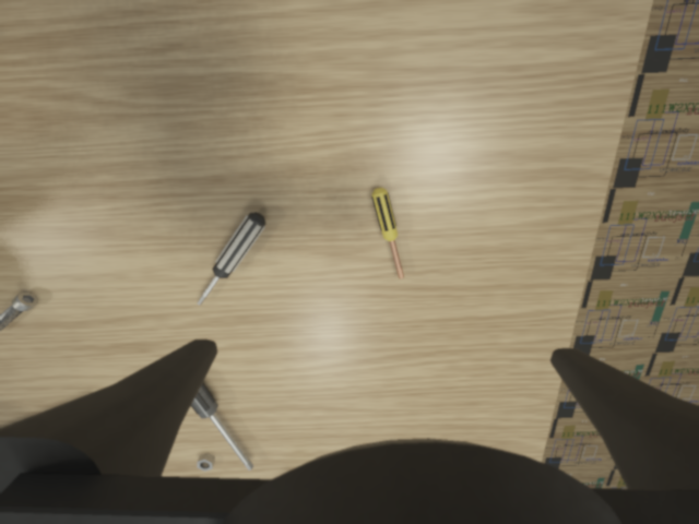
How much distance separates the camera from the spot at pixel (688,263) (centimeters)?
The depth is 112.5 centimeters.
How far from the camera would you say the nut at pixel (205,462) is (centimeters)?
Roughly 37.1 centimeters.
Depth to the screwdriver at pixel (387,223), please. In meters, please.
Looks like 0.260 meters.
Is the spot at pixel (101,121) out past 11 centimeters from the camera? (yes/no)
Yes.
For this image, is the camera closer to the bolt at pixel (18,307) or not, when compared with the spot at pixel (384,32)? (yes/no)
No.
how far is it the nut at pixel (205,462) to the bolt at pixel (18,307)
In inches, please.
Just about 9.3 inches.
